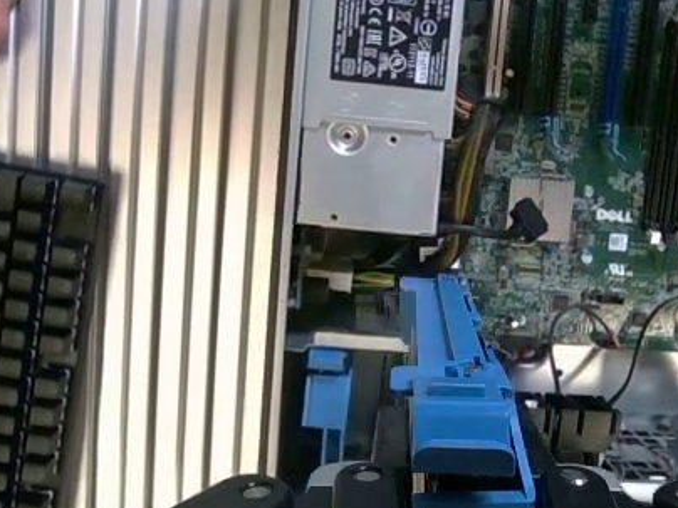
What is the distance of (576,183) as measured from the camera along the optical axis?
1.453ft

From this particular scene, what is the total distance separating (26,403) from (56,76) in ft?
0.72

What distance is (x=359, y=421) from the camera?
1.135 ft

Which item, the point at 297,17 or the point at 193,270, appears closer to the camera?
the point at 297,17

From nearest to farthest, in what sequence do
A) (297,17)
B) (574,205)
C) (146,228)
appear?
(297,17) < (574,205) < (146,228)

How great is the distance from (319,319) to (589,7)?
274 millimetres

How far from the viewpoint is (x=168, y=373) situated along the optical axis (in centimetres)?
48.9

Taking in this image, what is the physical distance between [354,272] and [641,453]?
0.23 m

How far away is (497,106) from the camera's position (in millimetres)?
364

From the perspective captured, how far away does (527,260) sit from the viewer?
17.78 inches

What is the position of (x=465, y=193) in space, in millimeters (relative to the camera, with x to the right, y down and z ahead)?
(71, -34, 365)

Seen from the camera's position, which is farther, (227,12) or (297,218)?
(227,12)

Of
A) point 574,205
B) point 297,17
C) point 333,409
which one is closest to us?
point 297,17

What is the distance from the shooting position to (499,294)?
17.93 inches

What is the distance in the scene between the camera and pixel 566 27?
41.9 cm

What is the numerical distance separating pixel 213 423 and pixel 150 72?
0.25 metres

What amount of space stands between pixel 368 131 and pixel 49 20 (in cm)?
28.4

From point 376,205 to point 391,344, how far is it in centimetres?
6.9

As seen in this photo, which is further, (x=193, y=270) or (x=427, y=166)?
(x=193, y=270)

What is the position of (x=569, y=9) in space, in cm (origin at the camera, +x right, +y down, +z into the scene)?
(15.4, -16.5, 42.6)

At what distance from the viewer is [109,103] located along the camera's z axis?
0.46 m

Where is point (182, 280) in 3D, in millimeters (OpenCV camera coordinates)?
(-110, 19, 479)

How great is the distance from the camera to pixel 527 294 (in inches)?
17.91
